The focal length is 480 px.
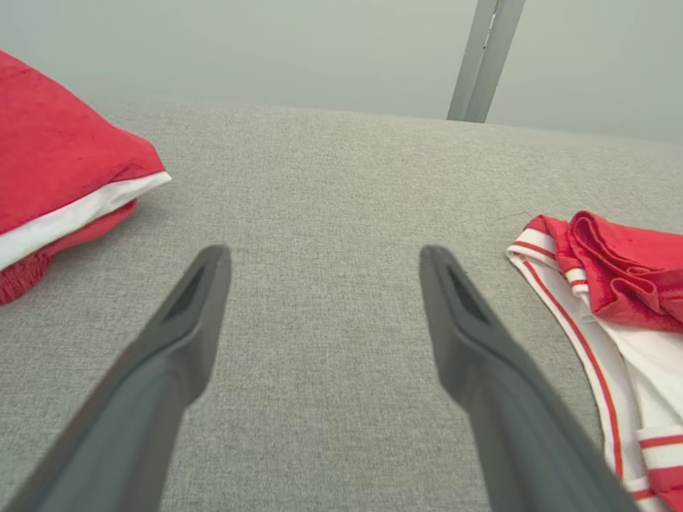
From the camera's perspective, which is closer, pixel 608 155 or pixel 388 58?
pixel 608 155

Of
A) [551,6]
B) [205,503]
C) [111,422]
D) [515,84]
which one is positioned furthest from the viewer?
[515,84]

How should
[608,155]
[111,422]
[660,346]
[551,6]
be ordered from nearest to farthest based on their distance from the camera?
[111,422]
[660,346]
[608,155]
[551,6]

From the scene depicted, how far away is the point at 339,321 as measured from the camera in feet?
0.829

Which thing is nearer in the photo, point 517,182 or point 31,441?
point 31,441

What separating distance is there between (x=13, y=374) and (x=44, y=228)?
6.9cm

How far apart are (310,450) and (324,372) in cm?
3.7

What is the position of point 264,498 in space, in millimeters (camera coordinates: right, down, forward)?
(-30, 95, 187)

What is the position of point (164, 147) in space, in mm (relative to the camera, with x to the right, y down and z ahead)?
(-144, -88, 372)

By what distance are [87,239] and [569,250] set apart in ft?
0.893

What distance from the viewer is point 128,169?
0.256 meters

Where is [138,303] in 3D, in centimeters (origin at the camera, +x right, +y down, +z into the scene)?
(-10.6, 2.5, 24.1)

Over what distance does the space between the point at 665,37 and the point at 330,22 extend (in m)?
0.563

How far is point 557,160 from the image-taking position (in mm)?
453

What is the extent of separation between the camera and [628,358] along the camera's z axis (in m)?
0.243

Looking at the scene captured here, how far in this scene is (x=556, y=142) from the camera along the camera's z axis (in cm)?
50.2

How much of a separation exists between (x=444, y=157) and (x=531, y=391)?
0.368m

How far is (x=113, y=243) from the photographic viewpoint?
26.9cm

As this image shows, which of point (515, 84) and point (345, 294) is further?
point (515, 84)

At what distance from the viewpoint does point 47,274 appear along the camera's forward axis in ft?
0.804

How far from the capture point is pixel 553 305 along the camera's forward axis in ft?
0.927

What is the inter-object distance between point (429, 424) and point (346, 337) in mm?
56

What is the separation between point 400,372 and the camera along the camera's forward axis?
236 millimetres
